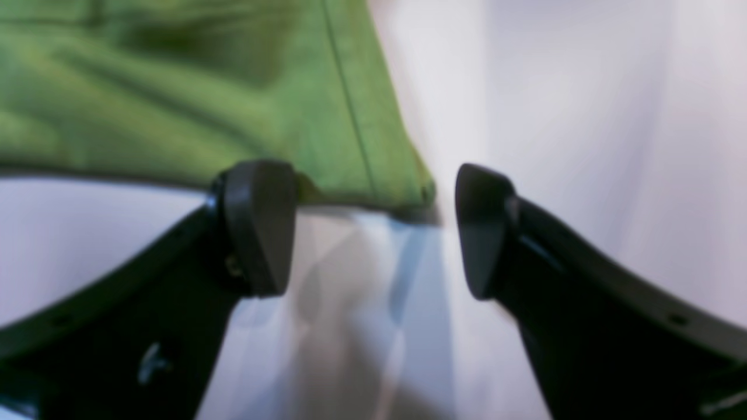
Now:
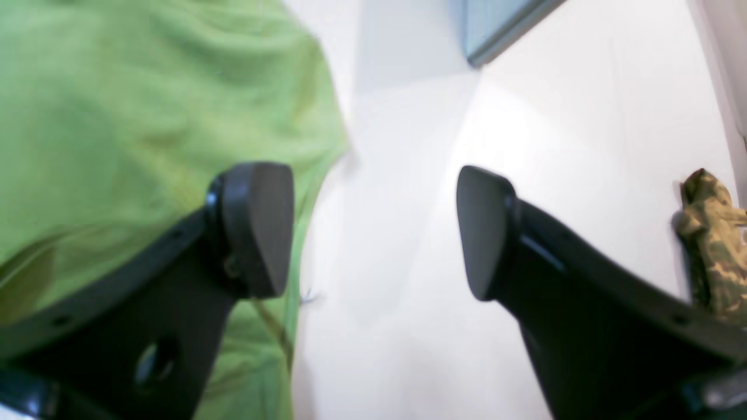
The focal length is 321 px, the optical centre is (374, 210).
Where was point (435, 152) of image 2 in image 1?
[645, 29]
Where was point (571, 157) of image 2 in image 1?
out of view
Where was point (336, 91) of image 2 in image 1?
out of view
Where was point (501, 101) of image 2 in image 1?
out of view
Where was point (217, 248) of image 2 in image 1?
on the gripper
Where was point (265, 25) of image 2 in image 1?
out of view
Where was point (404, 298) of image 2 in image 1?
hidden
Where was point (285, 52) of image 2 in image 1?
out of view
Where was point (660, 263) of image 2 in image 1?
out of view
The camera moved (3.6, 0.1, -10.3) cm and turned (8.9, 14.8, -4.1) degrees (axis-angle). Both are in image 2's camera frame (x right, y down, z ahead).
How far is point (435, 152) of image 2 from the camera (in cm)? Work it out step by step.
In image 1: (645, 29)
Lens distortion: small
Without the rotation = (645, 29) rotated by (-8.9, -14.8, 4.1) degrees = (523, 124)
Shift in x = 523 - 435 = 88 px
Pixels from centre = 523 - 374 = 149 px
Depth = (focal length · move right - pixels from centre · move ahead) / shift = (321 · 3.6 - 149 · (-10.3)) / 88 = (1155.6 - (-1534.7)) / 88 = 2690.3 / 88 = 30.6 cm
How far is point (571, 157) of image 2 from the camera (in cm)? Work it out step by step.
In image 1: out of view, so can't triangulate
Depth by eye ≈ 39.2 cm
